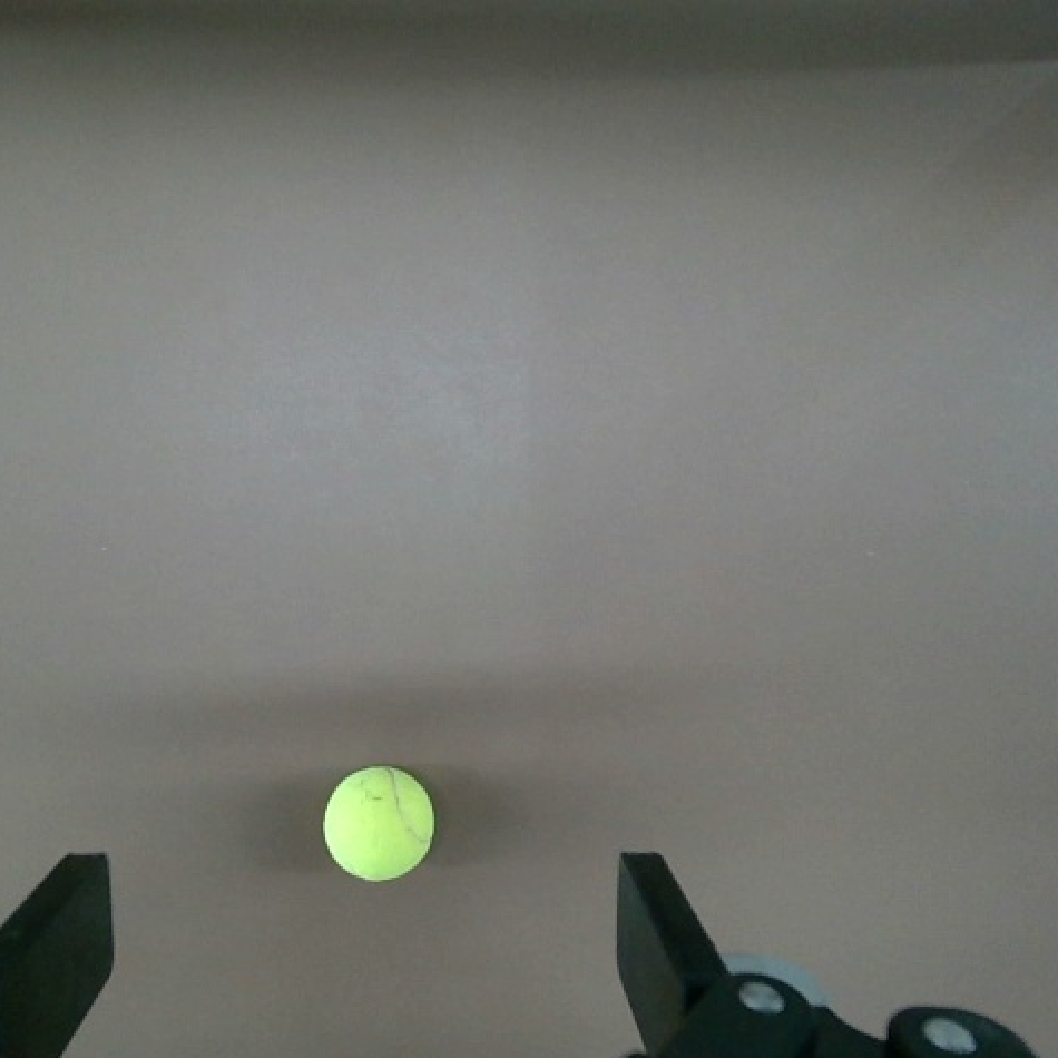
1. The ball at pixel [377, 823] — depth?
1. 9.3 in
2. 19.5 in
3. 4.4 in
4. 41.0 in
2
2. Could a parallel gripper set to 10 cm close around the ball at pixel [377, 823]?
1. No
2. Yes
2
